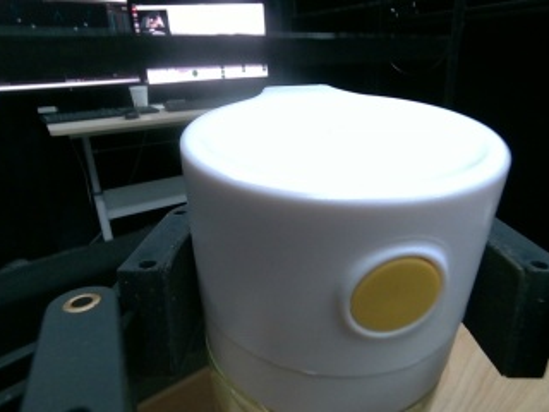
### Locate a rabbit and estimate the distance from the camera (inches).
I don't see any rabbit in this image.

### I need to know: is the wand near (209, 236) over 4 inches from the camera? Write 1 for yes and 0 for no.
I'd need a view that shows the wand, and this one doesn't.

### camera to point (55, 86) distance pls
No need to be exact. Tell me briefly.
Along the camera's viewing axis, point (55, 86) is 64 inches out.

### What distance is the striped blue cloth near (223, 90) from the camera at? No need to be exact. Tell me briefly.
The camera can't see the striped blue cloth from here.

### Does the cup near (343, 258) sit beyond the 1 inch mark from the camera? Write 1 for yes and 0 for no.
1

